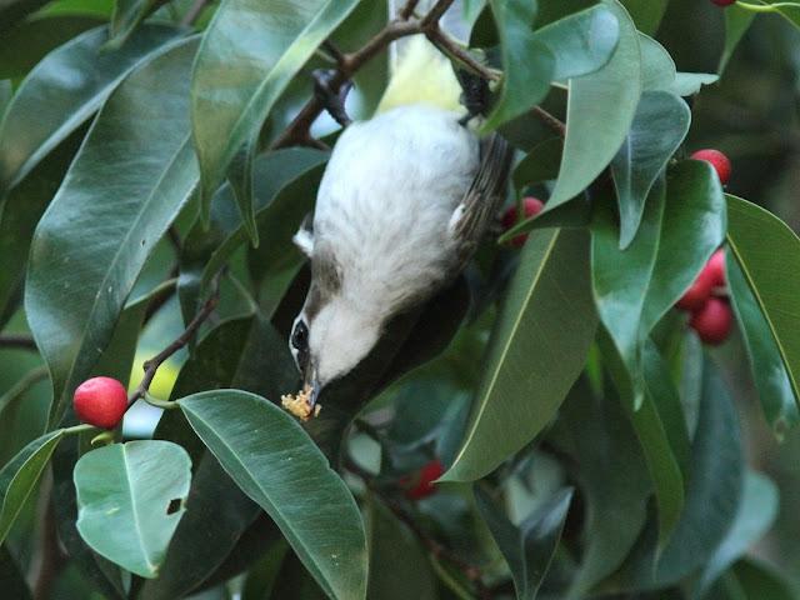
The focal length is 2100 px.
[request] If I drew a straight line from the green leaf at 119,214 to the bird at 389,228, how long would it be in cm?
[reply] They're about 11.3 cm apart.
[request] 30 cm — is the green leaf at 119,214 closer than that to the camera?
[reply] no
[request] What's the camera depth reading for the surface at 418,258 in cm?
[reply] Maybe 67.8 cm.
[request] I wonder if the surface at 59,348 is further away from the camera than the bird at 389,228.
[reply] no
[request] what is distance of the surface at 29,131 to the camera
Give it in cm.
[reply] It's roughly 66.3 cm from the lens.
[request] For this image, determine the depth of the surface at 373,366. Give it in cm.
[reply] Estimated at 65.7 cm.
